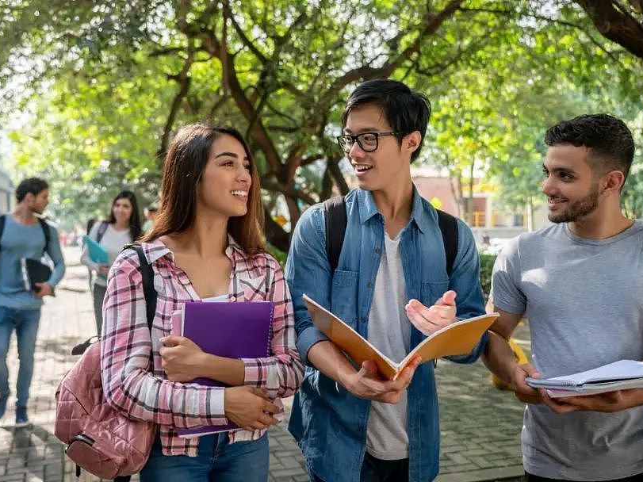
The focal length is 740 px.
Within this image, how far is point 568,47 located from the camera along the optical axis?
10.5 meters

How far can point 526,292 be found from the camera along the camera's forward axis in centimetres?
269

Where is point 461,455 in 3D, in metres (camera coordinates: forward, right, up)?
(5.87, 1.11, -1.70)

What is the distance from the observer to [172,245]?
2513 millimetres

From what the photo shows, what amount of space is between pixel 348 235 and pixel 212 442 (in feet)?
2.71

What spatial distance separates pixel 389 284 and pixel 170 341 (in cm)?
78

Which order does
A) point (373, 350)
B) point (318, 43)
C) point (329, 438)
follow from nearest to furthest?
point (373, 350)
point (329, 438)
point (318, 43)

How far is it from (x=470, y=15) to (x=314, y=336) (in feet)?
28.4

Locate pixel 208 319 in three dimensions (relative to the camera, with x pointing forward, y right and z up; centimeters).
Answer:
(226, -34, -24)

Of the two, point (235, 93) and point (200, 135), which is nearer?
point (200, 135)

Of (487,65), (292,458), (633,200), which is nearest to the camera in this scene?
(292,458)

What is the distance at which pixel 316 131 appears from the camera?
32.4 ft

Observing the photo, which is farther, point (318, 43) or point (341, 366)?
point (318, 43)

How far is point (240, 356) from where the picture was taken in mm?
2372

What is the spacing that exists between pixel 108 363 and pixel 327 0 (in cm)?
646

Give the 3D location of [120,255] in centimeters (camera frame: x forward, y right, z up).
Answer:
(239, -65, -5)

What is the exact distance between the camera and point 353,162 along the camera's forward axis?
2557mm

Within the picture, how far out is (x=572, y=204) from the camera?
8.44 feet

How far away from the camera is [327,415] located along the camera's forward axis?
8.25ft

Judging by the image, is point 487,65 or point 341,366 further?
point 487,65

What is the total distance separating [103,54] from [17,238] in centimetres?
370

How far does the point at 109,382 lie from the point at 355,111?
3.95 feet

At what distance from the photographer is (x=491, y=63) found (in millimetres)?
11375
